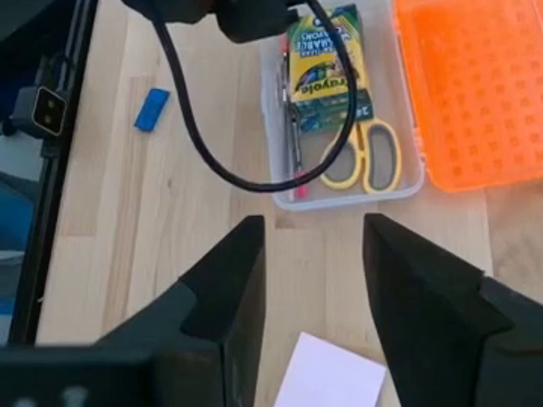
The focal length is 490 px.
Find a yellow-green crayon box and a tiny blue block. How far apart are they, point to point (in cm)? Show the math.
Yellow-green crayon box: at (315, 74), depth ~ 45.7 cm
Tiny blue block: at (156, 101), depth ~ 52.7 cm
Difference in the image plane ~ 16.7 cm
Depth difference = 52.7 - 45.7 = 7.0 cm
Total distance = sqrt(difference in the image plane**2 + depth difference**2) = sqrt(16.7**2 + 7.0**2) = 18.1 cm
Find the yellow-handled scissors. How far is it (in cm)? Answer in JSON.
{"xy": [370, 157], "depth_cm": 45.2}
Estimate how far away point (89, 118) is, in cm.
54.6
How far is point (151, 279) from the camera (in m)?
0.47
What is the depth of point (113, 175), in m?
0.52
